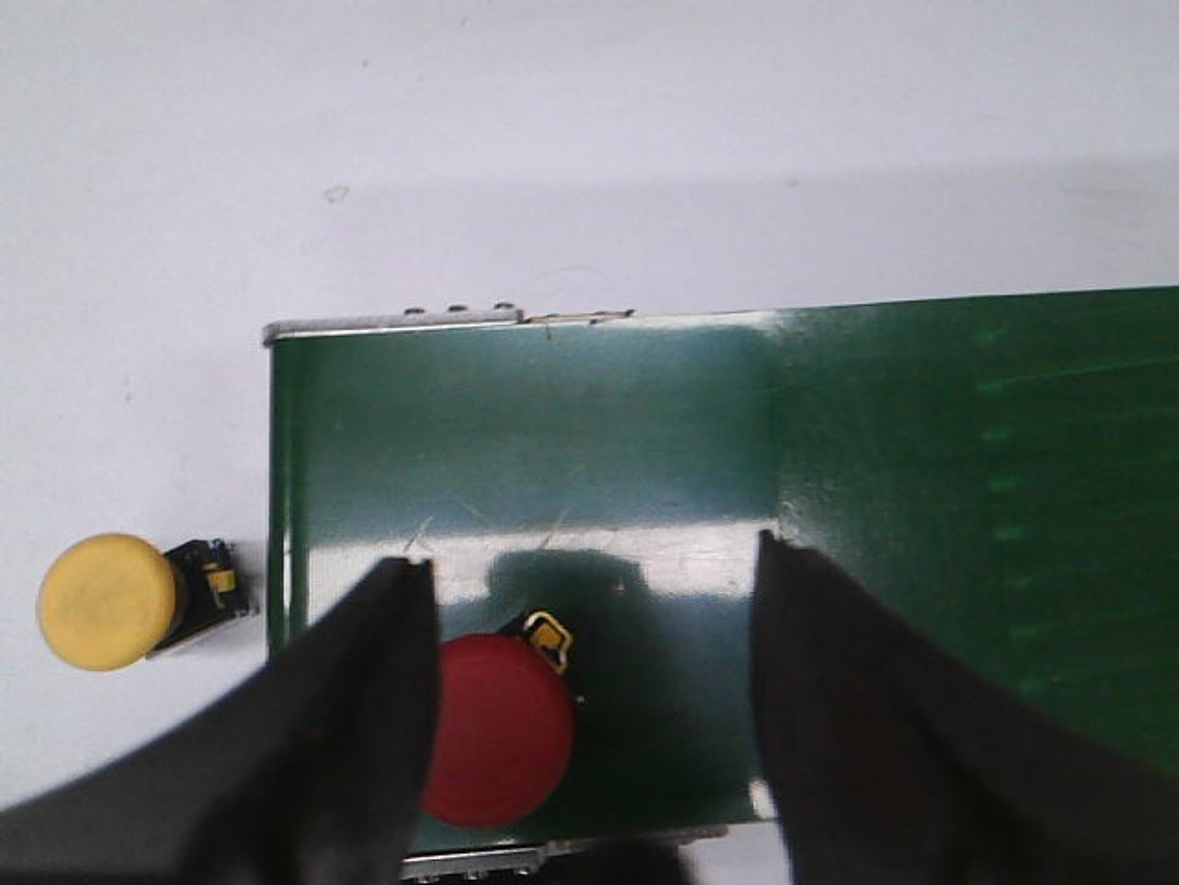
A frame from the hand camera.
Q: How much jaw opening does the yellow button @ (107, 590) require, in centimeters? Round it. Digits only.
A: 4
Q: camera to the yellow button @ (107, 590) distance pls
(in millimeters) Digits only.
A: 261
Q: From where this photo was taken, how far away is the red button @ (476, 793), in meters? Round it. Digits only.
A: 0.20
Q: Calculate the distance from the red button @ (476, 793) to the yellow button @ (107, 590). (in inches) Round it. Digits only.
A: 5
